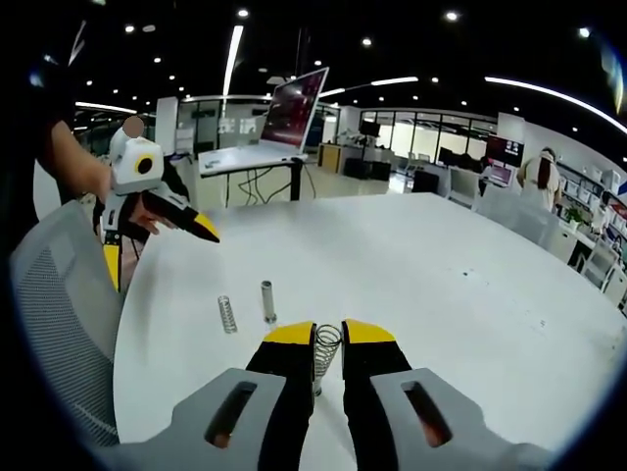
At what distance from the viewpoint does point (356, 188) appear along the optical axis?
4.117 metres

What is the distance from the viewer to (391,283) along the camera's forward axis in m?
0.321

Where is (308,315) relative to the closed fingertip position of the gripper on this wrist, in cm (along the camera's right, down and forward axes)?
(-2.1, 4.4, 12.3)

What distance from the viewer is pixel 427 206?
0.781 metres

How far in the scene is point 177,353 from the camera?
0.158 meters

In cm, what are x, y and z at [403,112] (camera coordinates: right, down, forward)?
(236.1, -345.5, 500.2)

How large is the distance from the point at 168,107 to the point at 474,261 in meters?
6.464

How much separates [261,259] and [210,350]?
19.3 cm

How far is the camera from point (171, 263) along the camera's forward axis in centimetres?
29.8

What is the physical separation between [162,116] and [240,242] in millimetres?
6037

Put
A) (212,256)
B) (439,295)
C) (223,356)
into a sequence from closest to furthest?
1. (223,356)
2. (439,295)
3. (212,256)

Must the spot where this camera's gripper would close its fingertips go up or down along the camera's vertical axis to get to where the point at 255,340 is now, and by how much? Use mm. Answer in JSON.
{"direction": "down", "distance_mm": 60}

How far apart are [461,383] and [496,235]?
66.9 cm

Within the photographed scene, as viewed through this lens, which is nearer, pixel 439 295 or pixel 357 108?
pixel 439 295

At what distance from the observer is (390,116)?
5271mm

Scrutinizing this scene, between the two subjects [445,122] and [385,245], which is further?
[445,122]

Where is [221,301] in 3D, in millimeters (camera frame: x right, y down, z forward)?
(-130, 91, 237)

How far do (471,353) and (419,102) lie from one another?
6319mm

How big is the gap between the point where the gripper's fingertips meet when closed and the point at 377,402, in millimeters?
82

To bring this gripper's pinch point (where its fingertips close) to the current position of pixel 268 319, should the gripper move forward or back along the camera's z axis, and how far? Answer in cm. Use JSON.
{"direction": "forward", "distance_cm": 10.5}

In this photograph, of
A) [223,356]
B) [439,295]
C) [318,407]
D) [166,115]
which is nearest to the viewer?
[318,407]

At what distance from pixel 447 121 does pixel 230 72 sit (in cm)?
570.0

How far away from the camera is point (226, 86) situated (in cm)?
415.5

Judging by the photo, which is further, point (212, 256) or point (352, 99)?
point (352, 99)

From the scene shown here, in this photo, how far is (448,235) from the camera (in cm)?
52.6

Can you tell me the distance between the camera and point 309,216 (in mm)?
552

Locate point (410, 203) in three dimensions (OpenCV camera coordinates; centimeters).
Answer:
(35.8, -11.2, 77.8)
